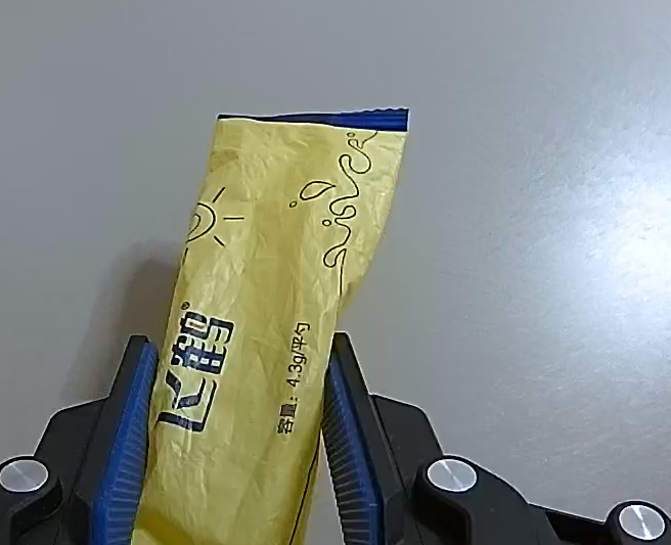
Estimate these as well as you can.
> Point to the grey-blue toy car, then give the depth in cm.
No grey-blue toy car visible.
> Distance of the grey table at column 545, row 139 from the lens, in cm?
Approximately 20.9 centimetres.
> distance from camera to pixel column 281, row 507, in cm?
Approximately 9.9 centimetres.
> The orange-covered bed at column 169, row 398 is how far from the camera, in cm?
Not in the image.
